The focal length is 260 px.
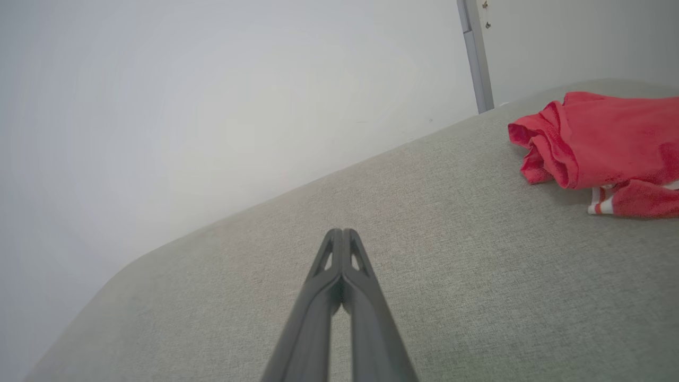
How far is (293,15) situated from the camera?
19.40 inches

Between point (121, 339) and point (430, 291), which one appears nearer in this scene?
point (430, 291)

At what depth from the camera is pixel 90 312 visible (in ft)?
1.536

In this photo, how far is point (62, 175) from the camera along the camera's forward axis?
621 mm

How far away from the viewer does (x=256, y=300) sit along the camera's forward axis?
27.6 centimetres

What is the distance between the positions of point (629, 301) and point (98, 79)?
83.0 centimetres

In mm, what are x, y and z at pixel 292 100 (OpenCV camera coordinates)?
(-101, -202, 576)

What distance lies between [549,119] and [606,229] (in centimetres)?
11.8

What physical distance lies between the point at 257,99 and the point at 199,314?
441 millimetres

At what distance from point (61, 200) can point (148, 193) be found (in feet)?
0.701

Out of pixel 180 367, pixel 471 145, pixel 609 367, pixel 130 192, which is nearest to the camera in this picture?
pixel 609 367

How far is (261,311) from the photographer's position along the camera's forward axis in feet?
0.856

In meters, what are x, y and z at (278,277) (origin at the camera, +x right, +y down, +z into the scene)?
(-0.065, 0.094, 0.286)

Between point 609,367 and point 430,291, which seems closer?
point 609,367

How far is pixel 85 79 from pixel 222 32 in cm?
31.7

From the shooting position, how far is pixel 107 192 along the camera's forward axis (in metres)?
0.657

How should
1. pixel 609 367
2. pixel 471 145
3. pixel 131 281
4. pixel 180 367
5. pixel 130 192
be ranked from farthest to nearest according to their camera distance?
pixel 130 192 → pixel 131 281 → pixel 471 145 → pixel 180 367 → pixel 609 367

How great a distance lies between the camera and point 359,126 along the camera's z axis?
604 mm

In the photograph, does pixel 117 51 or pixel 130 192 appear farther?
pixel 130 192

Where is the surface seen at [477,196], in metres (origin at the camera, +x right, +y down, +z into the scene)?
(0.135, 0.004, 0.253)

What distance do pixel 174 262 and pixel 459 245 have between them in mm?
468

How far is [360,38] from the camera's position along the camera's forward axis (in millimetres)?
516

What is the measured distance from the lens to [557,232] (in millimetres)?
191
